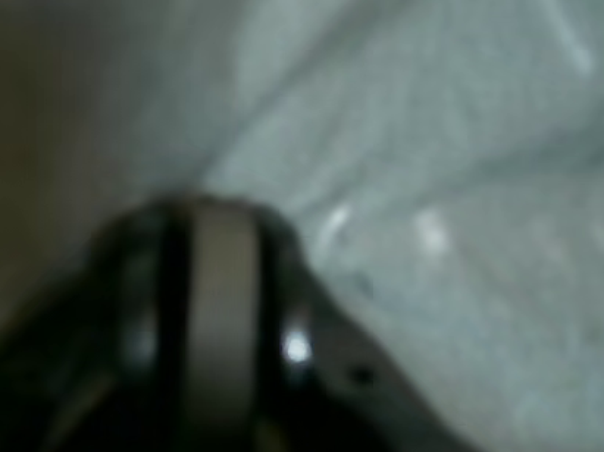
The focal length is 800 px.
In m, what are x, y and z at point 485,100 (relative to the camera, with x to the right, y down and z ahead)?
(0.029, -0.020, 0.139)

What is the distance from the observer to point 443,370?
0.461ft

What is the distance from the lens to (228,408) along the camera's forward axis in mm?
88

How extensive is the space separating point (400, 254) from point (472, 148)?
2.2 centimetres

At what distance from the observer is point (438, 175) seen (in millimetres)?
137

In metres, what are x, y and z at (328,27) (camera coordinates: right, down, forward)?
(0.003, -0.028, 0.120)

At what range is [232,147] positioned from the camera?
117 mm

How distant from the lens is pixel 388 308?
0.134 metres

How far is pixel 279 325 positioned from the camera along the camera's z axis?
9.4 cm

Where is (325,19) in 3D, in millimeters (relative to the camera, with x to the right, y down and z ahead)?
(3, -29, 119)

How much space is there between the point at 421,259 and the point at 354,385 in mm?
53

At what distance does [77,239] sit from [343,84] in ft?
0.154

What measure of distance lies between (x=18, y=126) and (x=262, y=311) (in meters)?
0.038

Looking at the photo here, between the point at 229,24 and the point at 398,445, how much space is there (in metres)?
0.062

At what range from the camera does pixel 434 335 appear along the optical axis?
0.456 feet

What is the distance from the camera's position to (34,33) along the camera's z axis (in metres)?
0.095

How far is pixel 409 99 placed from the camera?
0.430 ft
